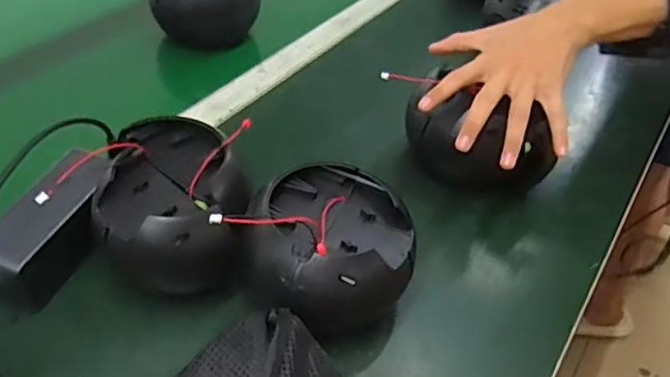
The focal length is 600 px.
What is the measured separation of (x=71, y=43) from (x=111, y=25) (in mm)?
53

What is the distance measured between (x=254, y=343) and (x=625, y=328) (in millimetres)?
1222

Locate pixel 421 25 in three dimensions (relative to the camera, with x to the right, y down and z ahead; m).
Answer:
(0.121, -0.227, 0.837)

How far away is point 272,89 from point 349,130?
10.6cm

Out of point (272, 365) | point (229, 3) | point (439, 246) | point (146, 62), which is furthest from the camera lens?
point (146, 62)

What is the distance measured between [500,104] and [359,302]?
8.98 inches

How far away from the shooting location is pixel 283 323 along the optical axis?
398 mm

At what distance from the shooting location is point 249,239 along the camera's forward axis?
0.446 metres

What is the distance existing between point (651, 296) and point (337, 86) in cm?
113.2

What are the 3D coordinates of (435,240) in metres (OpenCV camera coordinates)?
(0.091, 0.047, 0.540)

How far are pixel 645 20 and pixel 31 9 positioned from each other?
0.847m

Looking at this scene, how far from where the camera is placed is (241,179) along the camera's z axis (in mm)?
475

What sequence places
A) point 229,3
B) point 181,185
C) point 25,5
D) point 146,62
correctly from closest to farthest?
point 181,185 → point 229,3 → point 146,62 → point 25,5

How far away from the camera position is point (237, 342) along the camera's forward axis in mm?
396

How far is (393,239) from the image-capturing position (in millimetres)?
444

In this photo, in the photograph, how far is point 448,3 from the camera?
906 millimetres

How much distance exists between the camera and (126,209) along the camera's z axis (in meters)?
0.445

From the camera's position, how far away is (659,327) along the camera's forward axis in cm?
138.6

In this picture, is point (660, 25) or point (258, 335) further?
point (660, 25)

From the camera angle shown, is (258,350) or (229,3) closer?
(258,350)

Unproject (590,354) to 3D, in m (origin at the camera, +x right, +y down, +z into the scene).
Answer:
(0.569, 0.369, 1.333)

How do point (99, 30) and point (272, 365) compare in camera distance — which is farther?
point (99, 30)

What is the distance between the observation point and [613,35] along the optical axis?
1.851ft
